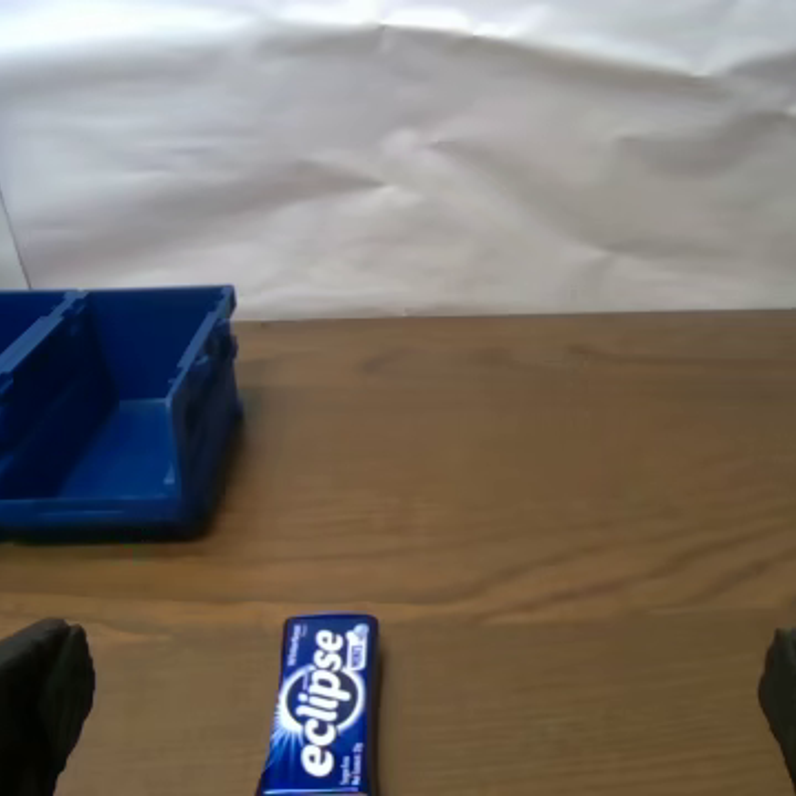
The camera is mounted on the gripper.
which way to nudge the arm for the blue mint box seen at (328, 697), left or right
Left for the blue mint box seen at (328, 697).
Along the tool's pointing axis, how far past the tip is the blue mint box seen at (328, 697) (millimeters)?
107 millimeters in the pointing direction.
